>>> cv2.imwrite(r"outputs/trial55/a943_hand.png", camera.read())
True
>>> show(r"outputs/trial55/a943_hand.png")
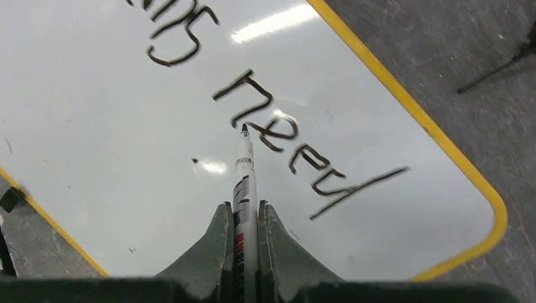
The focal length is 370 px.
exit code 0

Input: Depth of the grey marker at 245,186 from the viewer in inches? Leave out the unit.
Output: 5.6
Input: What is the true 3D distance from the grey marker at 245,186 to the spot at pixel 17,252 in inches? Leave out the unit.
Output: 11.6
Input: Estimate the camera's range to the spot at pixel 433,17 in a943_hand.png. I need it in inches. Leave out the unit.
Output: 17.1
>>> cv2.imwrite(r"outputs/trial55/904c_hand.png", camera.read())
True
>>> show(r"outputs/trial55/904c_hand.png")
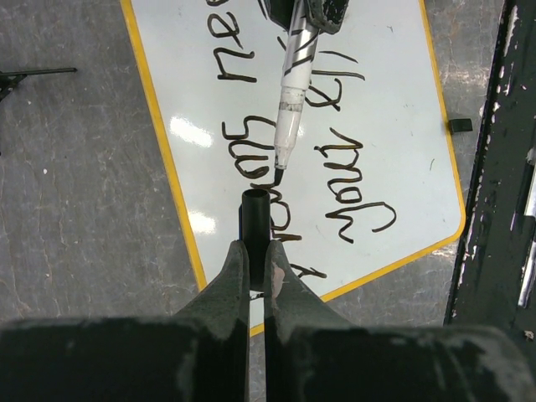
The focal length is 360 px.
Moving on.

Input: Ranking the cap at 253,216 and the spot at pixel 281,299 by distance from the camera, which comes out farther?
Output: cap at 253,216
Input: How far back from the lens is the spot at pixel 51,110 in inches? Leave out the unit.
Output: 19.5
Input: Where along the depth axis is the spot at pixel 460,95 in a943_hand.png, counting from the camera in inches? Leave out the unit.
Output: 16.9
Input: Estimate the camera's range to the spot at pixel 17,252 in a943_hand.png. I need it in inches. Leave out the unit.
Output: 12.6
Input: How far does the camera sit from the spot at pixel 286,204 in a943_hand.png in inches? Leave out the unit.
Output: 9.0
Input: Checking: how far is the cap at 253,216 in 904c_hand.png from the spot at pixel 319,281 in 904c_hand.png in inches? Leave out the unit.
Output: 6.9
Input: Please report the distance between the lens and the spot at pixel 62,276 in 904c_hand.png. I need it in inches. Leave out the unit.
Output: 21.0
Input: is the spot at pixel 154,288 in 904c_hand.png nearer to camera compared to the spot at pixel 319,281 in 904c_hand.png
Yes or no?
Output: no
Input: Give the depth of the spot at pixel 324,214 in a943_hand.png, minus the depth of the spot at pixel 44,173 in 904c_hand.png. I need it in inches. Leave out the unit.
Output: -11.4
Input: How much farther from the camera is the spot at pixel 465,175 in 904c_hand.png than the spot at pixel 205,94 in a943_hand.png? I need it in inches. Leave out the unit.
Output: 6.3
